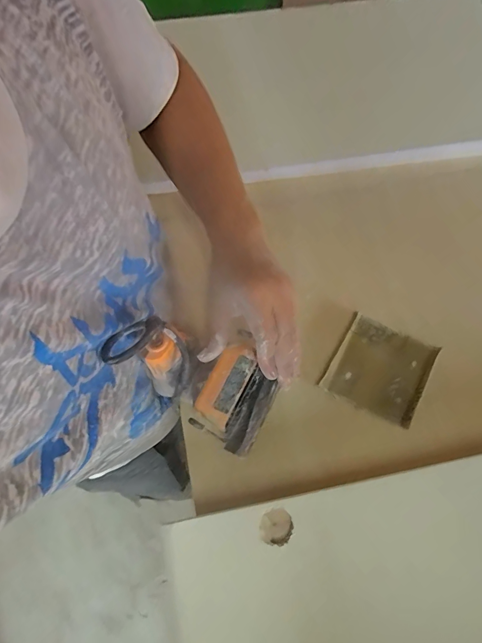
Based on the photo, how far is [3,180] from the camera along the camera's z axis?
0.583 ft

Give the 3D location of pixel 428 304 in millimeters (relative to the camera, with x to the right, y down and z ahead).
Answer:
(250, -22, 479)

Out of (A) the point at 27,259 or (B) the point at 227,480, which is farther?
(B) the point at 227,480

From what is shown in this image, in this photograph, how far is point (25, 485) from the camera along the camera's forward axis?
0.744 ft

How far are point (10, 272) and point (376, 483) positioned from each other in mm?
369

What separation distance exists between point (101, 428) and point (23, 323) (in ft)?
0.399

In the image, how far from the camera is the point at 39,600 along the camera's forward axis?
116.1 centimetres

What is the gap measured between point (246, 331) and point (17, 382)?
204 mm

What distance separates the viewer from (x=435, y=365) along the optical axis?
0.443 meters

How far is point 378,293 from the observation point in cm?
49.4

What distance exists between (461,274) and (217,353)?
37.6 cm

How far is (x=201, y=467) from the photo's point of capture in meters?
0.417

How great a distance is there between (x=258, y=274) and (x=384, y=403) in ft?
0.773

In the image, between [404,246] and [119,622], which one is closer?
[404,246]

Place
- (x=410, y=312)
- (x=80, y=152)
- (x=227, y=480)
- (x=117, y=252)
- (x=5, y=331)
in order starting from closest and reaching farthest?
(x=5, y=331)
(x=80, y=152)
(x=117, y=252)
(x=227, y=480)
(x=410, y=312)

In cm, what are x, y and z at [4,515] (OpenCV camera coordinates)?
(-13.2, 11.0, 20.8)

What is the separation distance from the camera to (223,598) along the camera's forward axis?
32.6cm

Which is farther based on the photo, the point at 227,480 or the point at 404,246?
the point at 404,246

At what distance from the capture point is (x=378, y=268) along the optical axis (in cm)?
51.0

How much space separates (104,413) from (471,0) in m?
0.861

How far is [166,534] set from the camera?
35.4 cm

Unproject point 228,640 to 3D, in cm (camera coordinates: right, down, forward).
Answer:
(-1.1, 28.8, 31.2)

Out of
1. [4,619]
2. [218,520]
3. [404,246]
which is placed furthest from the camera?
[4,619]
